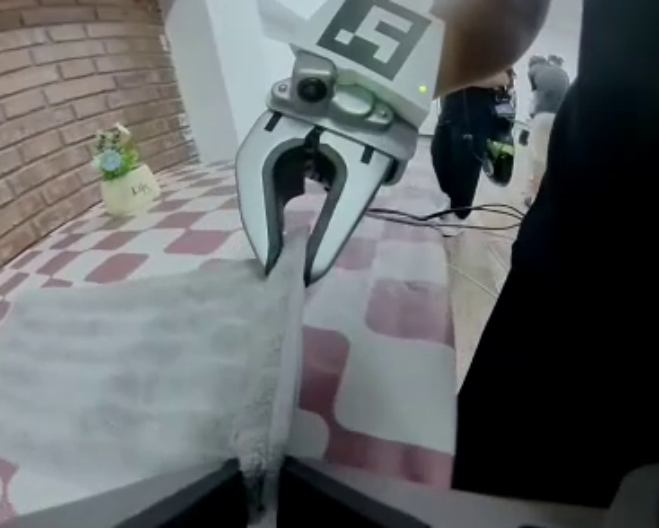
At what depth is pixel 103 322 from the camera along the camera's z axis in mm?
166

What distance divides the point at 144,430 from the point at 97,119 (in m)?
0.884

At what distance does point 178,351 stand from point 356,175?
0.163 metres

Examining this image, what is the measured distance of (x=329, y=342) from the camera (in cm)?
18.2

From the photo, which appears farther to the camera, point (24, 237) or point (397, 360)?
point (24, 237)

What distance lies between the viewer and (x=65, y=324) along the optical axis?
0.519ft

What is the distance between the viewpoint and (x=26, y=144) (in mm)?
380

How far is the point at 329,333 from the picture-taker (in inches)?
7.47

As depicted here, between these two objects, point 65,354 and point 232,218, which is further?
point 232,218

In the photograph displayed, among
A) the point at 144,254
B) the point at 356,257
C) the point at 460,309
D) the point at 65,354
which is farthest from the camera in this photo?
the point at 460,309

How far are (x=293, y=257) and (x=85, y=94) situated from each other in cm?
86.1

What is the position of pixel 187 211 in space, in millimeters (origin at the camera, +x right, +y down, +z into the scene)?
(-239, -101, 431)

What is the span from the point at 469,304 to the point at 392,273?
1.321m

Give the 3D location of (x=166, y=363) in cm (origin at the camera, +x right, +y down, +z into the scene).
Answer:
(-10.1, 6.1, 14.0)

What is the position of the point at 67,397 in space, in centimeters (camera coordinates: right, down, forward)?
(-16.5, 8.0, 10.6)

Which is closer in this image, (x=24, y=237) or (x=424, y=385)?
(x=424, y=385)

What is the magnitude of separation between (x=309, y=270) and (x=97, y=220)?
58.9 cm

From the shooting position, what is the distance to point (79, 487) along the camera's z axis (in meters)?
0.073

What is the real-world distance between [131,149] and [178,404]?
1.852 feet

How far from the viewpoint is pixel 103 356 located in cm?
13.9

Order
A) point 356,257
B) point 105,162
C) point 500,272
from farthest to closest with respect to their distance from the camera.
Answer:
point 500,272 → point 105,162 → point 356,257

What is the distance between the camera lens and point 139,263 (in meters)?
0.287

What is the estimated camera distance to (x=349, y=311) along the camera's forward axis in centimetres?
20.9
